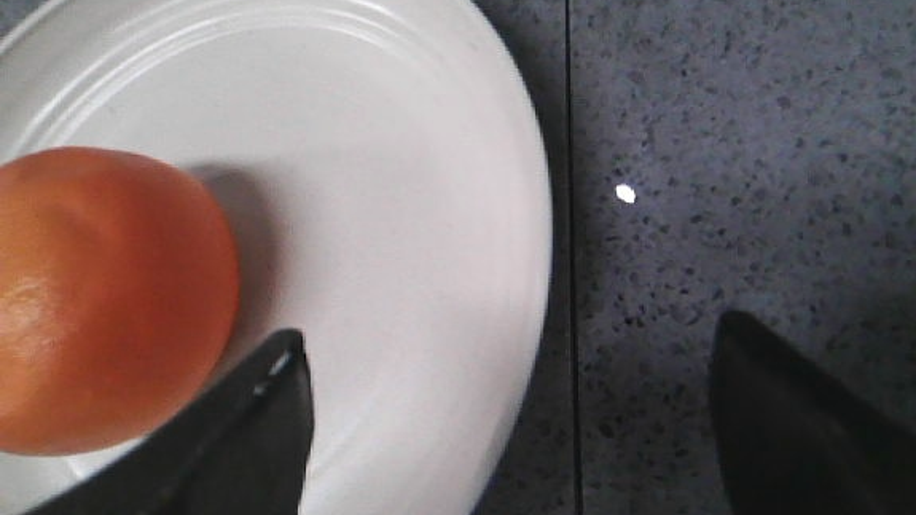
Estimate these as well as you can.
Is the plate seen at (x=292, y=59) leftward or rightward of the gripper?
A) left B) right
A) left
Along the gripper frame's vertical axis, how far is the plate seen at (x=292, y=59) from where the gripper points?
0.019 metres up
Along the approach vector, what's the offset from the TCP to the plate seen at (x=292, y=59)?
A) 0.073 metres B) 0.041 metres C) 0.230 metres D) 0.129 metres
D) 0.129 metres
